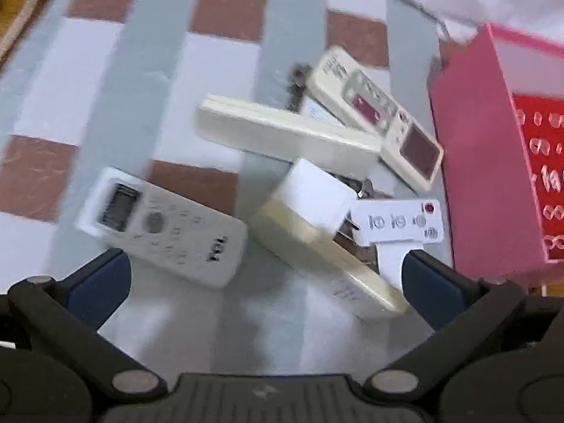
[request] In a vertically flipped version of this photo, is the white TCL remote on the left or right?
[reply] Left.
[request] Should someone behind the camera, looking the same way, grab the white TCL remote with their left or right hand if they want to reach across their body?
[reply] Right.
